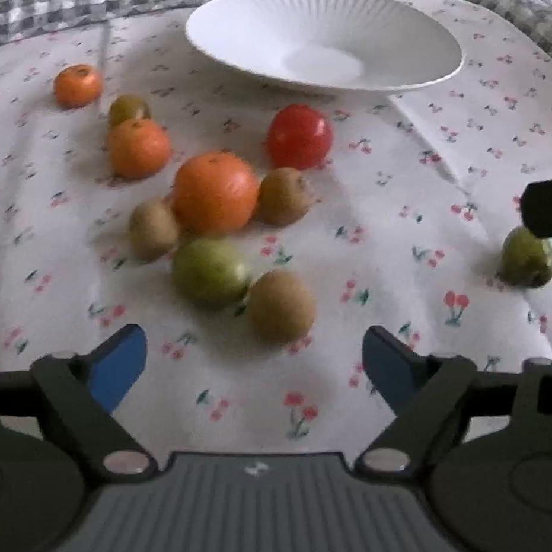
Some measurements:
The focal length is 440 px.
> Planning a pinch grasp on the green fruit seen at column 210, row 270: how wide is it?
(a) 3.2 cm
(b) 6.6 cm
(a)
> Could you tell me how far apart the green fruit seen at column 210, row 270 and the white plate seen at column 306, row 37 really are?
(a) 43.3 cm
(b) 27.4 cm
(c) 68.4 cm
(b)
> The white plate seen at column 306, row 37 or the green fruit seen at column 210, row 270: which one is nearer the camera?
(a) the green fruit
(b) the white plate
(a)
